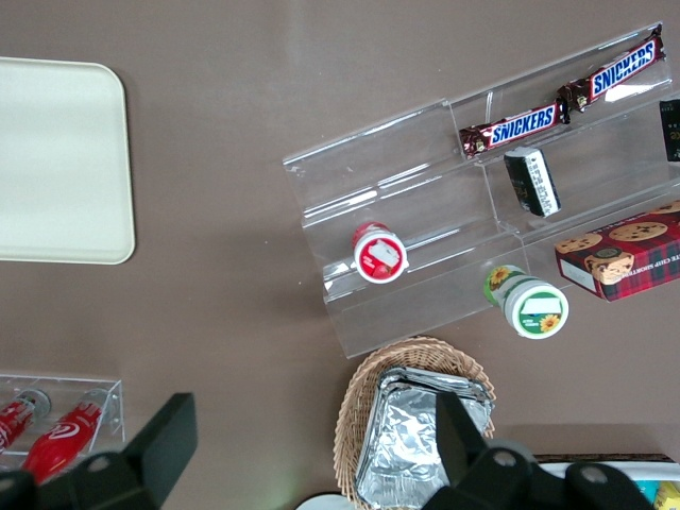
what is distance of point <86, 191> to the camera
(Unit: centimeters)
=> 57.0 centimeters.
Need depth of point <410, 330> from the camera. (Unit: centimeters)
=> 50.7 centimeters.
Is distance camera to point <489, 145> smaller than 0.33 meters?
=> No.
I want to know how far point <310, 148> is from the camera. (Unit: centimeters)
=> 55.8 centimeters.
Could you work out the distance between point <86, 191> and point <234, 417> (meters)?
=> 0.389 meters.
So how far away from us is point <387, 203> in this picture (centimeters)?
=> 57.5 centimeters.
